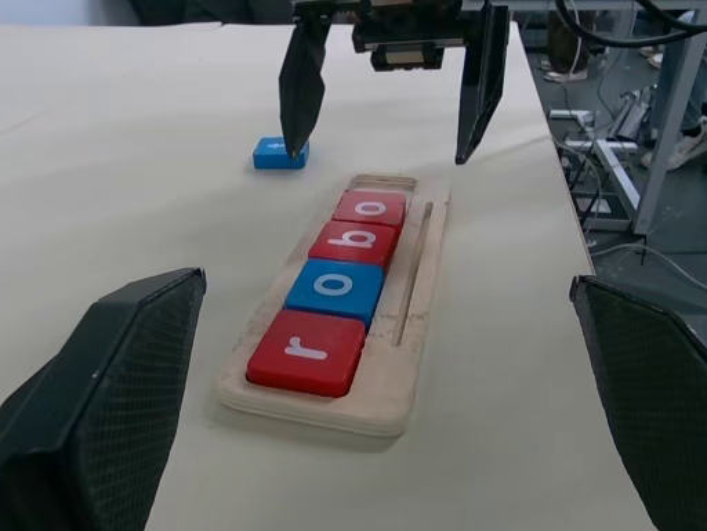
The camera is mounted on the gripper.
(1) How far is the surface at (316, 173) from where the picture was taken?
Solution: about 0.292 m
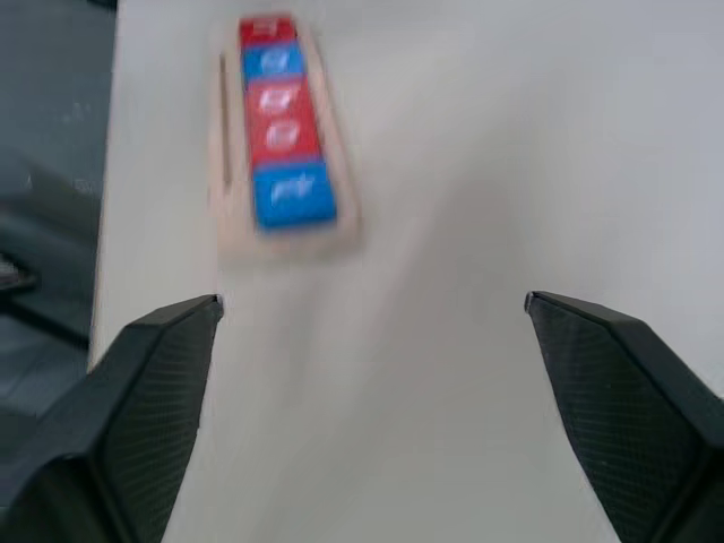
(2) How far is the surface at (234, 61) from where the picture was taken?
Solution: about 0.221 m
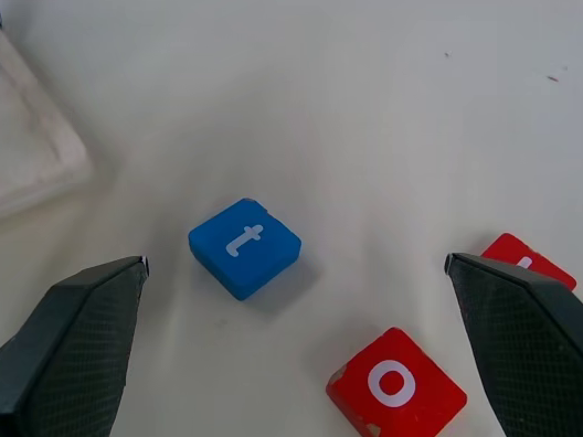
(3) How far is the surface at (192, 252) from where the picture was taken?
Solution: about 0.164 m
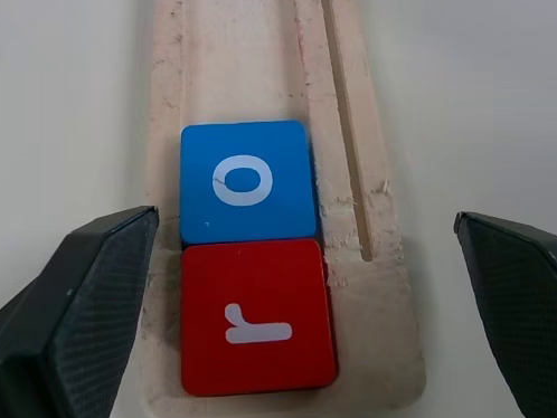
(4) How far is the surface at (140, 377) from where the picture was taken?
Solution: about 0.091 m
